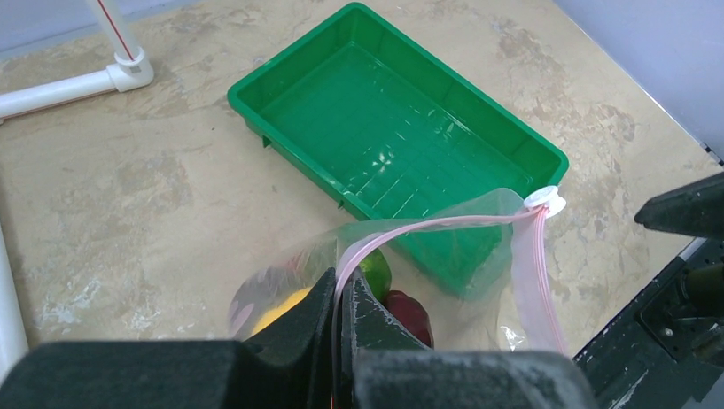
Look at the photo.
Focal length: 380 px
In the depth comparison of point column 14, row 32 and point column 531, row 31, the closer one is point column 14, row 32.
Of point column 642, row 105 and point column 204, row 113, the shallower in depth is point column 204, row 113.
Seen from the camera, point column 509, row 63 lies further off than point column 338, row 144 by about 11.5 centimeters.
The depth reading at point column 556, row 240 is 50.6 centimeters.
